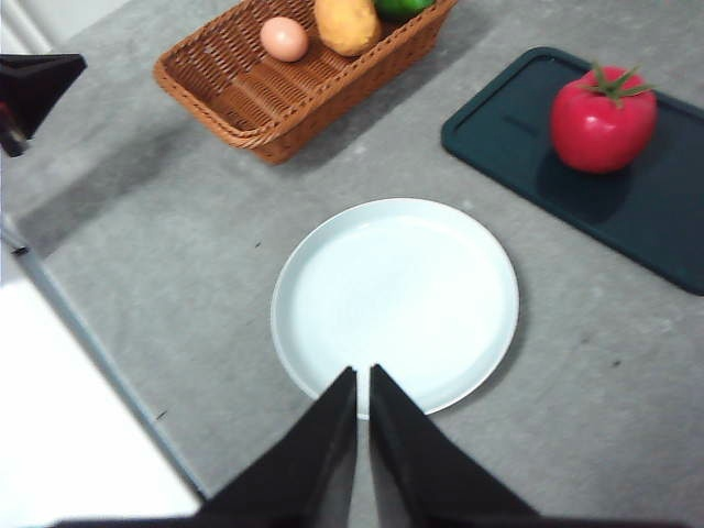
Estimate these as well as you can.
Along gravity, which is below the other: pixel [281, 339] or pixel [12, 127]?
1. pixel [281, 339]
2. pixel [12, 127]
1.

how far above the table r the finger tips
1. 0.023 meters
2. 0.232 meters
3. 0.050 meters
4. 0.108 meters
2.

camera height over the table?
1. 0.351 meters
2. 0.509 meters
1.

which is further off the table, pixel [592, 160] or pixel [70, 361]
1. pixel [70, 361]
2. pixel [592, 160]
2.

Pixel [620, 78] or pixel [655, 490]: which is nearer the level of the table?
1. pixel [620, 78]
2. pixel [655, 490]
2.

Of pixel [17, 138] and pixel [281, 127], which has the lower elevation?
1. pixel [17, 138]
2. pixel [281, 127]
2.

